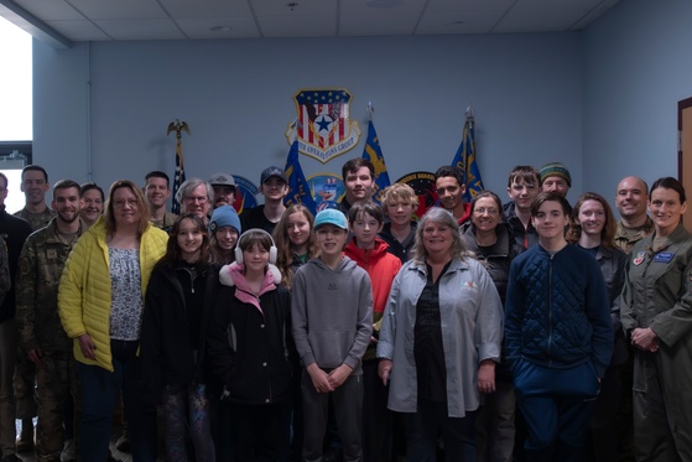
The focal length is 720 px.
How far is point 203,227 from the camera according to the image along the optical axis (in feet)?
11.5

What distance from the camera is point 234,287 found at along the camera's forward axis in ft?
11.2

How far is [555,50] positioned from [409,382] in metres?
4.16

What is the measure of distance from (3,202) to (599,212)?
3400mm

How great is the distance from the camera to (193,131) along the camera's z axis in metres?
6.43

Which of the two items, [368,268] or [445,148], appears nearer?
[368,268]

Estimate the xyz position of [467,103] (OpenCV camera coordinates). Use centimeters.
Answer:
(106, -113, 650)

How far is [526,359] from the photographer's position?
3360mm

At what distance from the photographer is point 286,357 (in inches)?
135

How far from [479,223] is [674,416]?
1266 millimetres

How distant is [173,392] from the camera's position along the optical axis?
3.46m

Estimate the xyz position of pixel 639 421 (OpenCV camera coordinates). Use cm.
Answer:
(137, 90, 351)

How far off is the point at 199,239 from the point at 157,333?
1.60 ft

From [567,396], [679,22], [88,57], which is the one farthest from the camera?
[88,57]

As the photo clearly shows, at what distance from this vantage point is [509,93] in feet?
21.4

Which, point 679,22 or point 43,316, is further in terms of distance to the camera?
point 679,22

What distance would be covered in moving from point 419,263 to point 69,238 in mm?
1917

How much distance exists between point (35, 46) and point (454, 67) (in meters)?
3.80

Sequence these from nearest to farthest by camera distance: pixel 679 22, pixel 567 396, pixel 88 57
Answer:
pixel 567 396
pixel 679 22
pixel 88 57

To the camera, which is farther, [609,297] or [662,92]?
[662,92]

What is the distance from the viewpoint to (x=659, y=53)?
16.4 feet

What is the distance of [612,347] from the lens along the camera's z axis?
3337 mm

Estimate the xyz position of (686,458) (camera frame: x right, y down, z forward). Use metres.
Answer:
(1.49, 1.01, 3.31)
